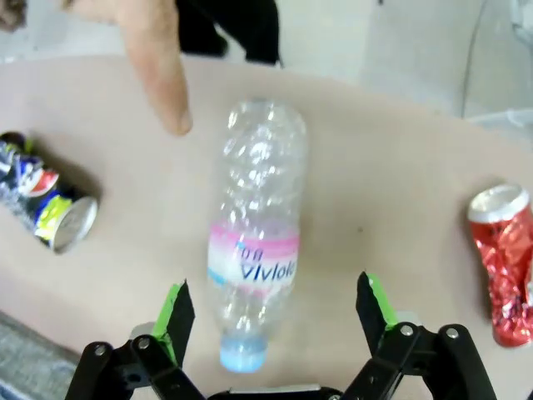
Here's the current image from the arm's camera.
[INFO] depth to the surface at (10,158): 17.2 cm
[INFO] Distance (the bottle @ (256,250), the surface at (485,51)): 138.5 cm
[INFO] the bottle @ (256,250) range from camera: 15.7 cm
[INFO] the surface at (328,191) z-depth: 20.1 cm
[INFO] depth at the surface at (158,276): 22.0 cm
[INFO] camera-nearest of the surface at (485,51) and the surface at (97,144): the surface at (97,144)
